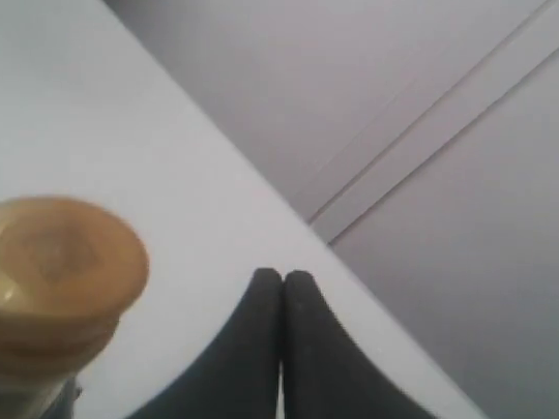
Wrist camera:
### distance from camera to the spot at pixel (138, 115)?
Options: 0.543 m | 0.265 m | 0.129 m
0.543 m

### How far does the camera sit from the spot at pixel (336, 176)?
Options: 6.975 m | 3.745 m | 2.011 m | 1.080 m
1.080 m

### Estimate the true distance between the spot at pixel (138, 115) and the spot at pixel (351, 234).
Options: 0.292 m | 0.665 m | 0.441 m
0.665 m

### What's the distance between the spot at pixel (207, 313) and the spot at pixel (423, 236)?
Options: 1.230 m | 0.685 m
0.685 m

